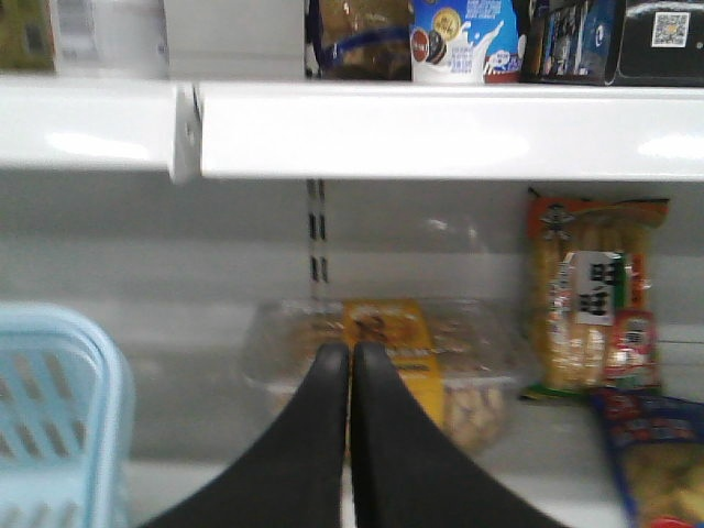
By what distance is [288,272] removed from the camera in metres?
0.615

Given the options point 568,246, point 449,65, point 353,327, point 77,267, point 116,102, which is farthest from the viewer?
point 77,267

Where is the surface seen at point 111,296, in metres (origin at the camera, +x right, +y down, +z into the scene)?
(-0.277, 0.056, 0.636)

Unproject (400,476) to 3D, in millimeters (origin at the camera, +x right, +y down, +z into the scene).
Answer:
(7, 29, 68)

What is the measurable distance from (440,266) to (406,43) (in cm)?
25.4

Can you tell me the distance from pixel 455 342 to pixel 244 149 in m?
0.314

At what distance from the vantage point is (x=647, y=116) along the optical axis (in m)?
0.182

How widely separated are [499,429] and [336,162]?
330mm

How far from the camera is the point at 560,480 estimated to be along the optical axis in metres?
0.419

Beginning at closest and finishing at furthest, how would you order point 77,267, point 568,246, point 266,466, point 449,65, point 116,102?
point 266,466
point 116,102
point 449,65
point 568,246
point 77,267

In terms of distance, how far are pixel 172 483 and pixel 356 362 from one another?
39.8 centimetres

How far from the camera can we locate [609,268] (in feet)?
1.681

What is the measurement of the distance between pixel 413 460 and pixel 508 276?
0.545m

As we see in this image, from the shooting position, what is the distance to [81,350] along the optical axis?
293mm

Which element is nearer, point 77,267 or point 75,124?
point 75,124

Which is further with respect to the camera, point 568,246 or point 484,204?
point 484,204

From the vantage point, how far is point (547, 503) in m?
0.395

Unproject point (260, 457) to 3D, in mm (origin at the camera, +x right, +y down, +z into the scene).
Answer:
(-12, 28, 73)

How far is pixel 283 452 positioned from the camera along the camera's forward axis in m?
0.074

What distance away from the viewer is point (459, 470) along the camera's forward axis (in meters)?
0.070

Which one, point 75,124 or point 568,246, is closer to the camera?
point 75,124

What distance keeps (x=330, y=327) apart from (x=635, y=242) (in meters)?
0.300

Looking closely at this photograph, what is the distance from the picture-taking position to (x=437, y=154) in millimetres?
188
